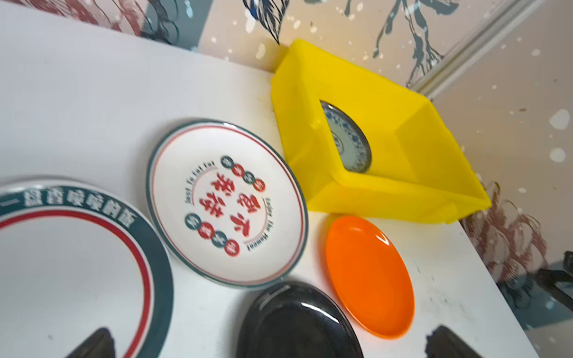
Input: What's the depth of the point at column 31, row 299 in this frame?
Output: 22.9 cm or so.
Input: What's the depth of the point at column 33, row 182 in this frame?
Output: 25.5 cm or so.
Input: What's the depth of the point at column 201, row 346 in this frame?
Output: 28.7 cm or so.
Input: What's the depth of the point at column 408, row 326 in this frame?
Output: 42.4 cm or so.
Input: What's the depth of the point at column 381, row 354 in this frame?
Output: 40.1 cm or so.
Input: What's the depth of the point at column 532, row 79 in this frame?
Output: 64.3 cm or so.
